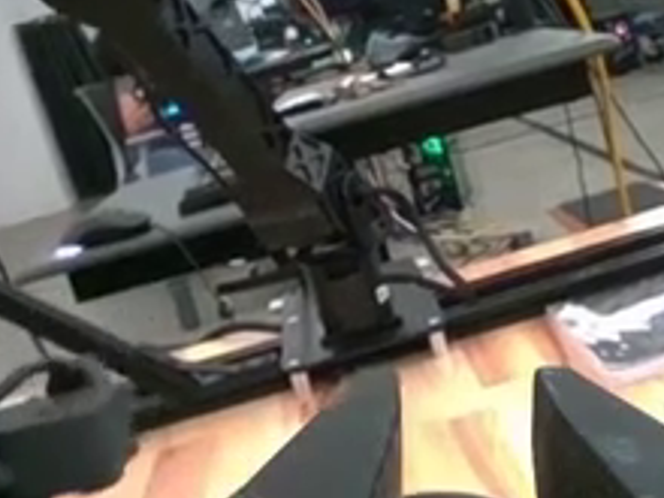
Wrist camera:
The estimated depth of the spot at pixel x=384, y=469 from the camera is eighty-three millimetres.
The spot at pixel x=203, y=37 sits six hundred twenty millimetres from the camera.
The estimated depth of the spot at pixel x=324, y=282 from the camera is seven hundred fifty-one millimetres.
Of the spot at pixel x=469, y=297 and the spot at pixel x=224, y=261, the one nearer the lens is the spot at pixel x=469, y=297.
